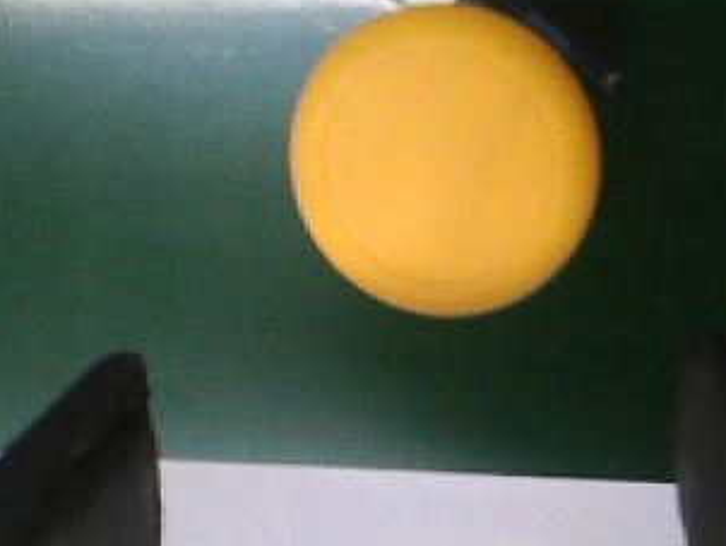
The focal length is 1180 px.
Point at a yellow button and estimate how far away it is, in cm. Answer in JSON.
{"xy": [445, 131], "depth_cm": 14.0}
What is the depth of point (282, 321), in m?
0.226
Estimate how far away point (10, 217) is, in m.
0.232
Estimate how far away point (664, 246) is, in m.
0.214
